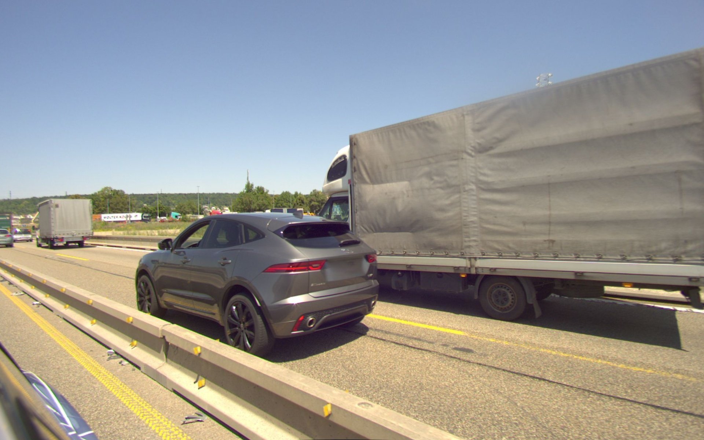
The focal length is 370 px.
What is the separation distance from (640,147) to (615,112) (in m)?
0.50

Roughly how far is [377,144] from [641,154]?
3.89m

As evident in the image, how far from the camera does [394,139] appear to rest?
6331 millimetres

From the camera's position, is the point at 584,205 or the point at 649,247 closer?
the point at 649,247

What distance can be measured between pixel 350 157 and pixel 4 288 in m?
9.18

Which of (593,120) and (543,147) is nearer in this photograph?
(593,120)

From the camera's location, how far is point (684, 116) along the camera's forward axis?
3935 mm

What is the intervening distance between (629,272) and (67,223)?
94.9 ft

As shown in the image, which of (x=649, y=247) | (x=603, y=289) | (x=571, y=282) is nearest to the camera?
(x=649, y=247)

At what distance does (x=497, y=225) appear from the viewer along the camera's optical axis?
17.3ft

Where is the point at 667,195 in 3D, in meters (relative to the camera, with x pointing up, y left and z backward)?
(0.25, -3.58, -4.08)

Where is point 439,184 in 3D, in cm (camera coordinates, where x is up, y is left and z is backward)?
(53, -147, -581)

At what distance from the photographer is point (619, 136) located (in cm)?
435

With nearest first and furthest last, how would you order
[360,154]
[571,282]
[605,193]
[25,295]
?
[605,193], [571,282], [360,154], [25,295]

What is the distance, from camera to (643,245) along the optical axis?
13.9 feet

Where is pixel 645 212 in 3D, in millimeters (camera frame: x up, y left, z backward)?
(72, -3433, -4195)

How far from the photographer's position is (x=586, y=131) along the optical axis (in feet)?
15.0

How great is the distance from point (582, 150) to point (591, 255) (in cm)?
128

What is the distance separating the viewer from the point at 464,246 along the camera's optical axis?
5.50m

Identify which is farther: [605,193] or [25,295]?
[25,295]

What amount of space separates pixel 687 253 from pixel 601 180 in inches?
44.2

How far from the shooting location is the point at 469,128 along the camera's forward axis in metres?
5.51

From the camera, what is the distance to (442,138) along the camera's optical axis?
19.3 ft
